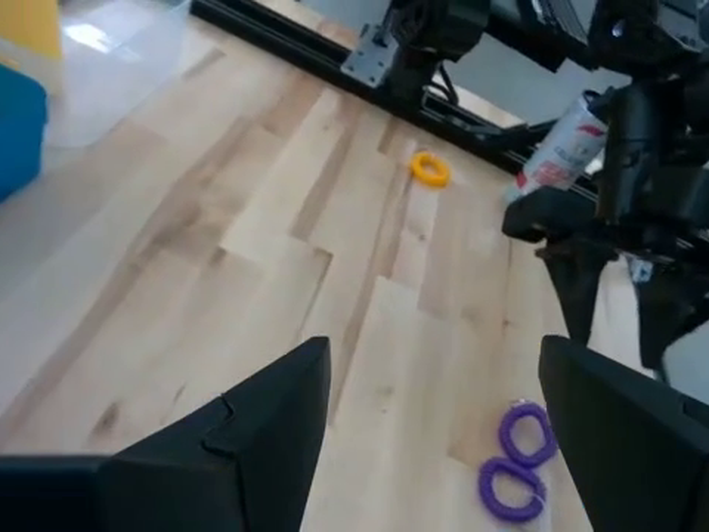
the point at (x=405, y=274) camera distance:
44.6 cm
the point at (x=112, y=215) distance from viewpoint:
38.0 cm
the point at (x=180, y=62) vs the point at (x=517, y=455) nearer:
the point at (x=517, y=455)
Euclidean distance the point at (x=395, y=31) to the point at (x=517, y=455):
48.9 cm
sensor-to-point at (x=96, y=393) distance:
29.4 cm
